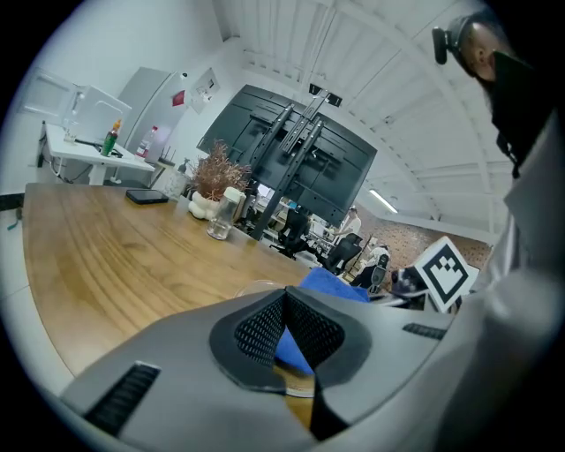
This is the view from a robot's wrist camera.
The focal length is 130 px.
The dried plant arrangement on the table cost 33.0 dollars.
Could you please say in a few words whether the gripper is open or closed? It looks nearly closed.
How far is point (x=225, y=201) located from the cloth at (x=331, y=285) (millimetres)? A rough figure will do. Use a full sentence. As the crow flies, point (x=225, y=201) to the cloth at (x=331, y=285) is 352 millimeters.
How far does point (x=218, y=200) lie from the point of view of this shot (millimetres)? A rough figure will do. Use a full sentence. In this image, the depth of point (x=218, y=200) is roughly 426 millimeters.
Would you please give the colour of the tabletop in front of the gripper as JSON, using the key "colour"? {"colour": "brown"}
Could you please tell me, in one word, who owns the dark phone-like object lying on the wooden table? Unknown
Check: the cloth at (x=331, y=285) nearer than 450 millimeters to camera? yes
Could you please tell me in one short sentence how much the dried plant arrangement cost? It cost 33.0 dollars.
